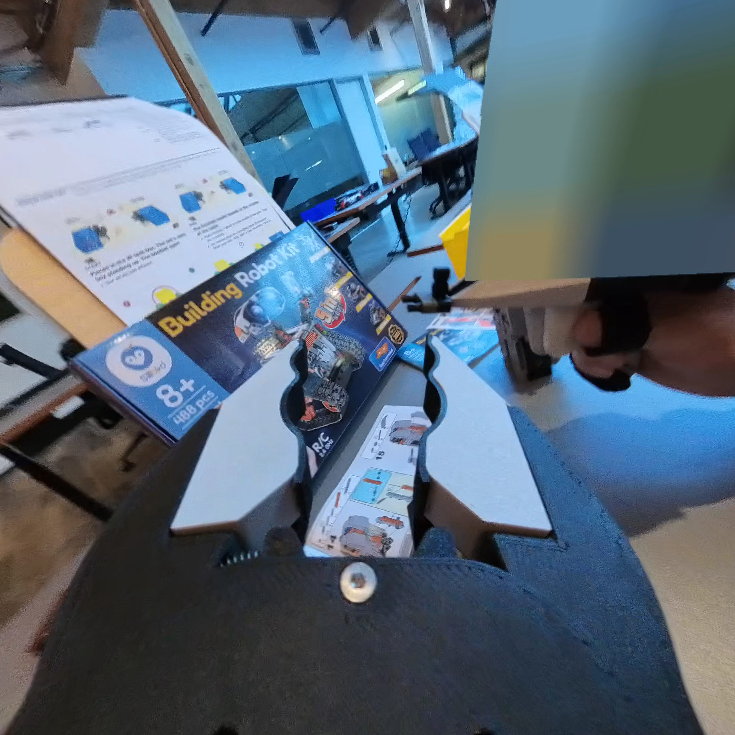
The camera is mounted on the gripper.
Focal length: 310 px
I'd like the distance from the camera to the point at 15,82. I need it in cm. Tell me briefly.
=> The point at 15,82 appears at a camera distance of 303.4 cm.
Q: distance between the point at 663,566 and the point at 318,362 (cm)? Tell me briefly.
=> Taking depth into account, the point at 663,566 and the point at 318,362 are 32.3 cm apart.
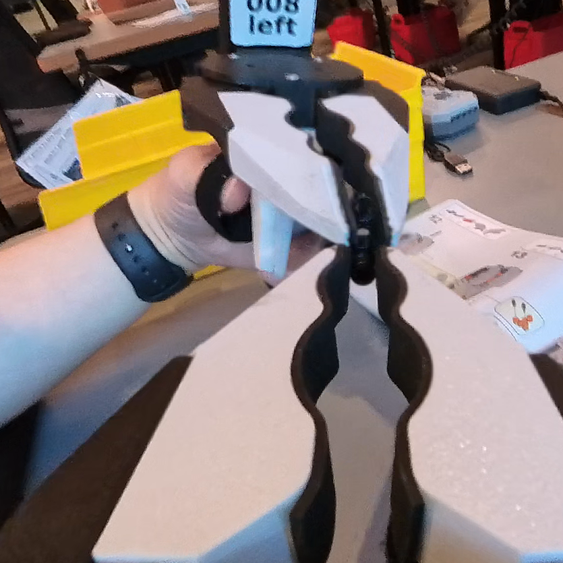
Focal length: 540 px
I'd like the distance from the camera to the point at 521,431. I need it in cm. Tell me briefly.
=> The point at 521,431 appears at a camera distance of 7.4 cm.
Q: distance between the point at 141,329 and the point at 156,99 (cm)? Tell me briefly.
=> Taking depth into account, the point at 141,329 and the point at 156,99 are 26.5 cm apart.
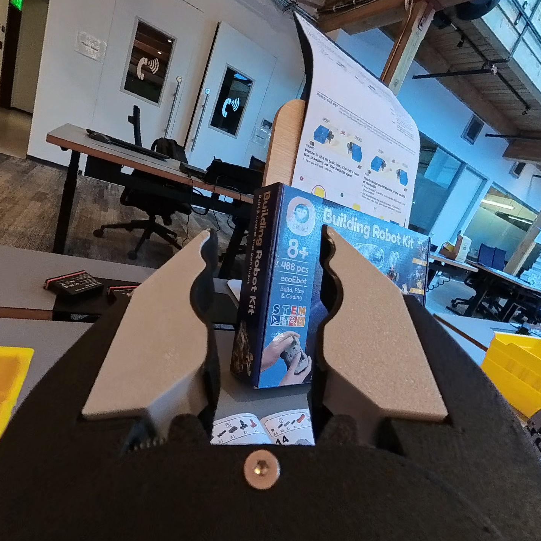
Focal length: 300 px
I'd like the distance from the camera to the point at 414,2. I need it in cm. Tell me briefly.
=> The point at 414,2 appears at a camera distance of 285.9 cm.
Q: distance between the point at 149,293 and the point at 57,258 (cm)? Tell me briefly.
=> Taking depth into account, the point at 149,293 and the point at 57,258 are 46.1 cm apart.
